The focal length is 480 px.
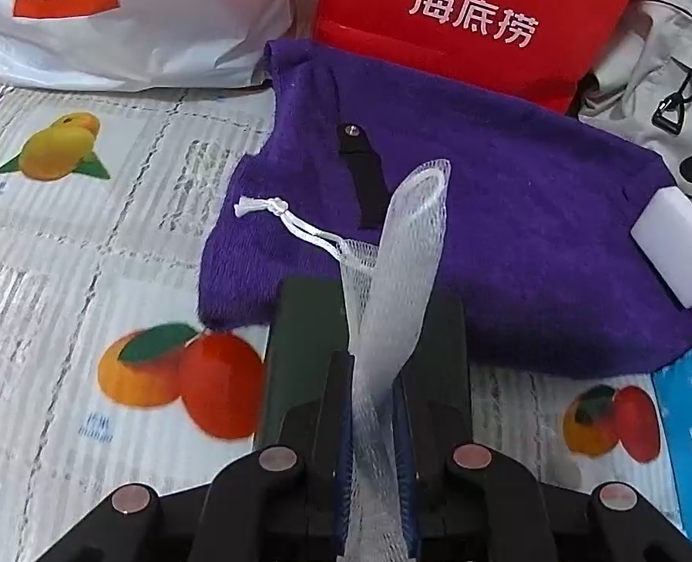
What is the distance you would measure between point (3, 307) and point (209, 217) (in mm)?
130

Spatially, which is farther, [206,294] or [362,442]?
[206,294]

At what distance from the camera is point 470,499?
0.070m

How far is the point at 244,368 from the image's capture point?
0.220 m

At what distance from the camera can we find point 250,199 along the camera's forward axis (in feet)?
0.722

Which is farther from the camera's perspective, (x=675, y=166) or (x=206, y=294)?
(x=675, y=166)

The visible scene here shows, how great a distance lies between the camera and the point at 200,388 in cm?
21.0

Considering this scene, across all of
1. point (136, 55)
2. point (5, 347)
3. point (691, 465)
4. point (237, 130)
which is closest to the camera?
point (5, 347)

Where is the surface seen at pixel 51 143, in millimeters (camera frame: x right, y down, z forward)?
(-199, -88, 263)

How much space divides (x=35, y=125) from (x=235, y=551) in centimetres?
32.7

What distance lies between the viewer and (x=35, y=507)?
6.26 inches

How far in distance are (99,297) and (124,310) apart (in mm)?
16

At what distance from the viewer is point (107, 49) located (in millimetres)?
246

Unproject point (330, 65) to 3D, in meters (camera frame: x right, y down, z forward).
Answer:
(-0.013, -0.154, 0.314)

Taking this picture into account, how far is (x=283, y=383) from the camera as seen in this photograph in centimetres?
16.0

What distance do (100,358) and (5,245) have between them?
0.096 m

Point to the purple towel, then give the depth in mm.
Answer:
(502, 234), 301 mm

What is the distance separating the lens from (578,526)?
0.062 metres
